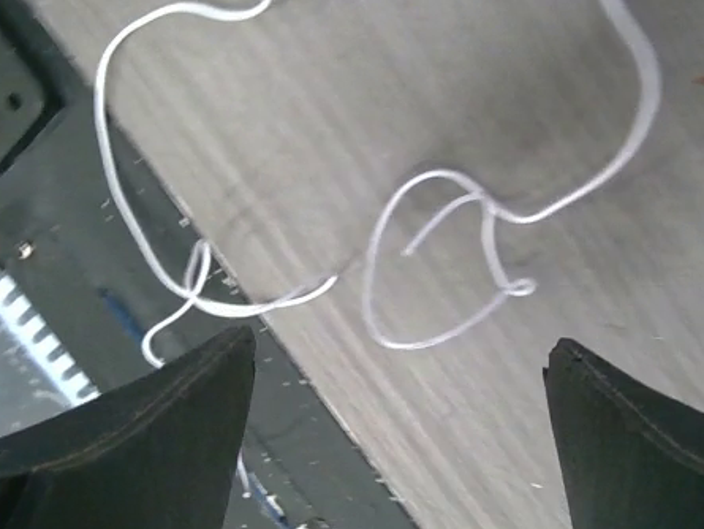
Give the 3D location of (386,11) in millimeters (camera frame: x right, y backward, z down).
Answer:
(11, -184, -75)

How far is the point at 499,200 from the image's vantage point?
19.1 cm

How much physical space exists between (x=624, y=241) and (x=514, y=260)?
1.34 inches

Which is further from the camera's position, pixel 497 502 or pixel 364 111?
pixel 497 502

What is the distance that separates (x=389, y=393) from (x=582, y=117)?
4.81 inches

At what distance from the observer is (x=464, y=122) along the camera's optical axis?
0.187 meters

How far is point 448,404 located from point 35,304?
19.2cm

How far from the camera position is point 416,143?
0.641 feet

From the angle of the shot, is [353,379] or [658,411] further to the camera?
[353,379]

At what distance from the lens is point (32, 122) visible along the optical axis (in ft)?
0.805

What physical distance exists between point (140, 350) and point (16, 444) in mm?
198

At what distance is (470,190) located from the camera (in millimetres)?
194

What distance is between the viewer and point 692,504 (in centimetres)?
7.0

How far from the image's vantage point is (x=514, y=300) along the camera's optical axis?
0.660 ft

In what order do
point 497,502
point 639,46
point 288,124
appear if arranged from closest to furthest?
point 639,46, point 288,124, point 497,502

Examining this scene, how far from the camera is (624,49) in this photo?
16.2cm

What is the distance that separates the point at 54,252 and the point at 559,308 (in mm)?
209

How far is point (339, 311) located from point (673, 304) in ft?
0.374

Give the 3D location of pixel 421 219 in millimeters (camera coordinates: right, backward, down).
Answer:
(23, -204, -15)

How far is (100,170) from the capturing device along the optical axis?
25.0 cm

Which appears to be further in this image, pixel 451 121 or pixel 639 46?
pixel 451 121

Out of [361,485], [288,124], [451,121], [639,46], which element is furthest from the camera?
[361,485]

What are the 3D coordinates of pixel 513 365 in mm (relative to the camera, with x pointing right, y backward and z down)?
(56, -210, 35)
